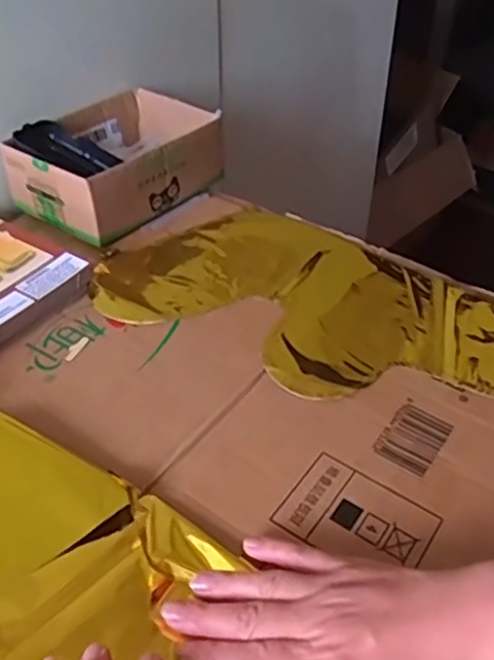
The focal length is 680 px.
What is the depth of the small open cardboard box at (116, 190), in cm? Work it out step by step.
Opposite edges: (12, 200), (220, 112)
Physical span ≈ 23.2 cm
Apparent span = √((220 − 12)² + (200 − 112)²) = 226 px
Depth = focal length × physical span ÷ apparent span = 680 × 23.2 ÷ 226 = 69.8 cm
